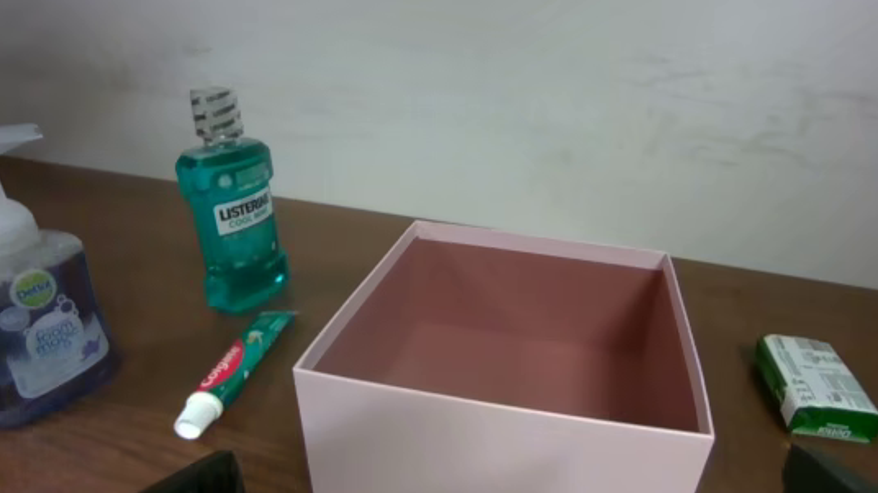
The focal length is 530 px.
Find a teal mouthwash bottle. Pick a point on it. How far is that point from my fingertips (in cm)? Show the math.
Where the fingertips would meet: pixel (498, 479), depth ~ 9.5 cm
Teal mouthwash bottle: pixel (221, 169), depth ~ 39.9 cm
Forward = object depth - fingertip depth = 39.9 - 9.5 = 30.4 cm
Right of the fingertips ~ -21.0 cm
Down from the fingertips ~ -12.2 cm
Straight-line distance = sqrt(forward**2 + right**2 + down**2) = sqrt(30.4**2 + (-21.0)**2 + (-12.2)**2) = 38.9 cm
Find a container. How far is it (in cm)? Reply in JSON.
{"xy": [492, 384], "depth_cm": 38.8}
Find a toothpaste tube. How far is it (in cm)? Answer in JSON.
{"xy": [218, 390], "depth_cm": 33.9}
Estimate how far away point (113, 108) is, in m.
0.700
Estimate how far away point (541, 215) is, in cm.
62.8
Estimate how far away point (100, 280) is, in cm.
48.1
